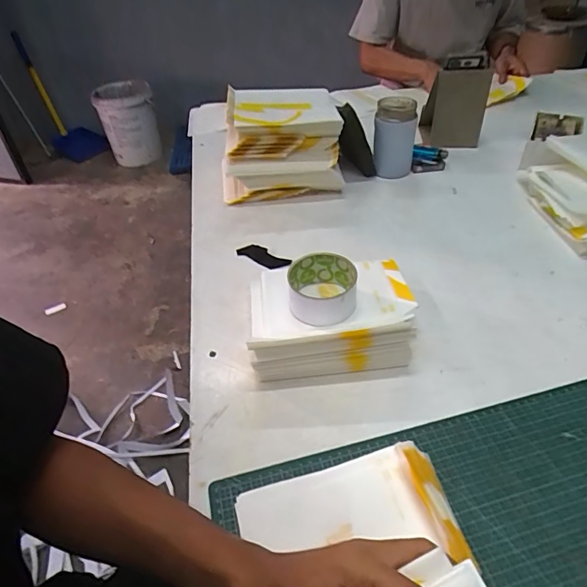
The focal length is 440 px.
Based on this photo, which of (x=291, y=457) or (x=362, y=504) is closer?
(x=362, y=504)

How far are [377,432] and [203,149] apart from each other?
0.931 m

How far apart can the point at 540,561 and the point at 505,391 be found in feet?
0.548

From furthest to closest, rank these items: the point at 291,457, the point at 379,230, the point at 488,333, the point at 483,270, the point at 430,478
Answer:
the point at 379,230 → the point at 483,270 → the point at 488,333 → the point at 291,457 → the point at 430,478

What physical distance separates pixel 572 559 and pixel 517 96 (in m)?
1.214

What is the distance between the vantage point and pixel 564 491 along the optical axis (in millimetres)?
404

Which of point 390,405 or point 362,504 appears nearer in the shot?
point 362,504

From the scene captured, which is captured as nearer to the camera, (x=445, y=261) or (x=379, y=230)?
(x=445, y=261)

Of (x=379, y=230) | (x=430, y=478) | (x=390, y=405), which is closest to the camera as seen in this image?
(x=430, y=478)

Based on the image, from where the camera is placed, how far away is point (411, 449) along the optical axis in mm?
399

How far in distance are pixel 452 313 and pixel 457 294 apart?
3.6 centimetres

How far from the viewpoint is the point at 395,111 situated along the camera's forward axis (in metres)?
0.864

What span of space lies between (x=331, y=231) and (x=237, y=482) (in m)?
0.451

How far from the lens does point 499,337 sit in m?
0.548

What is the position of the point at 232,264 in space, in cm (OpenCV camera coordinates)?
(-9.6, -4.6, 69.7)

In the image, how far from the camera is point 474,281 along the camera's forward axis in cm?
62.5

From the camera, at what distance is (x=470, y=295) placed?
60.5 centimetres

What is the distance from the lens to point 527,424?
0.454m

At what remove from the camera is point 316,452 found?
1.435ft

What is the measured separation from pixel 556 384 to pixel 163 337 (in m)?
1.322

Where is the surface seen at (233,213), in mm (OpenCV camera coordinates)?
(-114, -151, 832)

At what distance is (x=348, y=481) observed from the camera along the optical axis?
0.406 m

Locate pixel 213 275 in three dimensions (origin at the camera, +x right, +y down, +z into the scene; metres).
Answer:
(-0.121, -0.027, 0.675)
